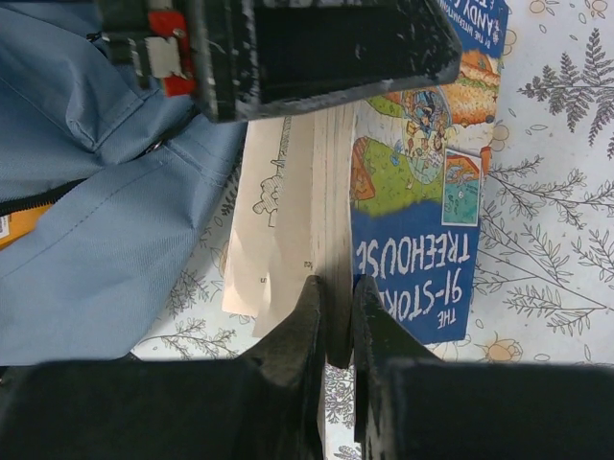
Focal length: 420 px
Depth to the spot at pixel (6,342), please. About 334 mm from the camera.
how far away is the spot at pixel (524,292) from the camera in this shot The depth is 236 mm.
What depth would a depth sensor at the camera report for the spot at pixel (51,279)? The spot at pixel (51,279) sits about 295 mm away.
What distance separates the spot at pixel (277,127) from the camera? About 213 mm.
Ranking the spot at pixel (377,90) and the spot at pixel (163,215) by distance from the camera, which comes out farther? It's the spot at pixel (163,215).
